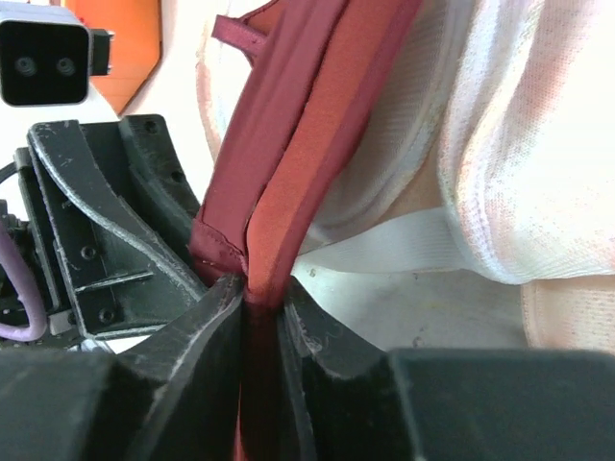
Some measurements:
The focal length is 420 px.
### Guess how far the point at 105,180 is from the lens.
17.5 centimeters.

### Along the viewing direction, how far away is the point at 25,279?
17.2 centimeters.

### Say the depth of the point at 528,257.
10.7 centimeters.

### depth of the point at 416,203
14.5 centimeters.

